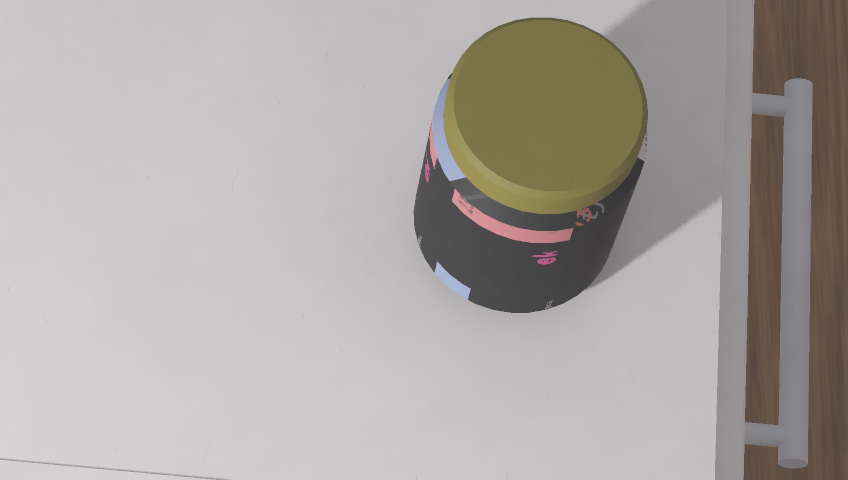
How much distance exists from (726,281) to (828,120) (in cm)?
120.8

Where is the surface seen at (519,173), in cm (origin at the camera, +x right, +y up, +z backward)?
(3.0, 2.1, -87.8)

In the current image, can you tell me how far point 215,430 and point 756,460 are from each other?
1.166 meters

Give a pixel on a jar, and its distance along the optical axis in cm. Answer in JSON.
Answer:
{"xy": [530, 164], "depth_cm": 88.0}

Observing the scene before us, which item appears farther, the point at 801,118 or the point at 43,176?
the point at 801,118

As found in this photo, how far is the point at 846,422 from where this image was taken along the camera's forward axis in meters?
2.075

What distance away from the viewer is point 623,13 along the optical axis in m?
1.013

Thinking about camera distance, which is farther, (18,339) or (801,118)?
(801,118)

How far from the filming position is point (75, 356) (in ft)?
3.091

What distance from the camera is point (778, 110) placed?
42.74 inches

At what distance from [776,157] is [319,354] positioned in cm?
124.7

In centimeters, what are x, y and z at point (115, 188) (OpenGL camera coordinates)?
(-10.5, 1.8, -96.8)

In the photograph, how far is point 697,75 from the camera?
1.005 metres

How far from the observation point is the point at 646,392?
956 millimetres

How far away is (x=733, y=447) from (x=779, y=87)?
1.244 metres

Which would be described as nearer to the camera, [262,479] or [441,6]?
[262,479]

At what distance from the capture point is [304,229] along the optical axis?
968 mm

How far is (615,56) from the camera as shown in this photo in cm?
89.7
